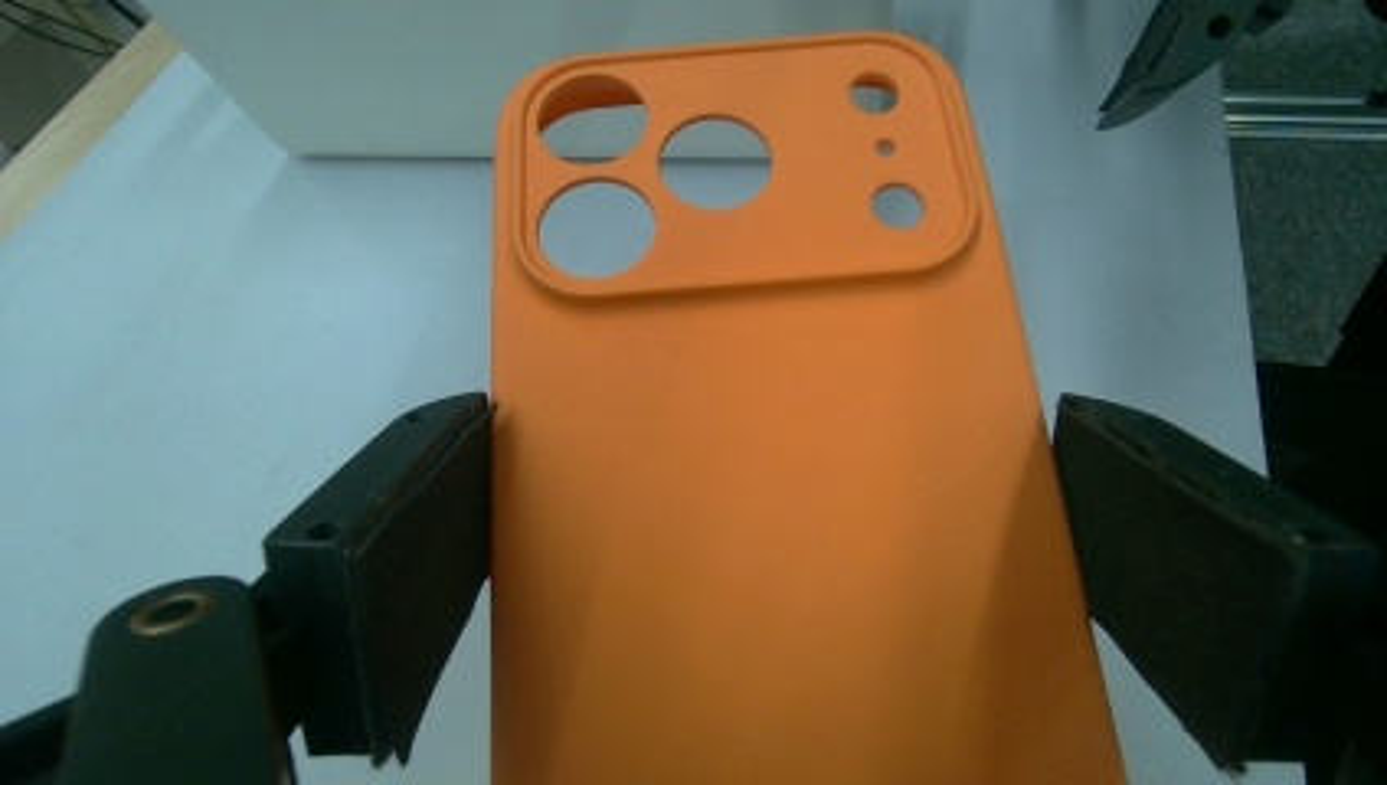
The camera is 18.8 cm above the tabletop.
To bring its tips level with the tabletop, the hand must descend 8.5 cm.
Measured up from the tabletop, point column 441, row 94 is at 3.6 cm.
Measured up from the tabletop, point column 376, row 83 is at 4.1 cm.
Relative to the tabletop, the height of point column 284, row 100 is 3.5 cm.
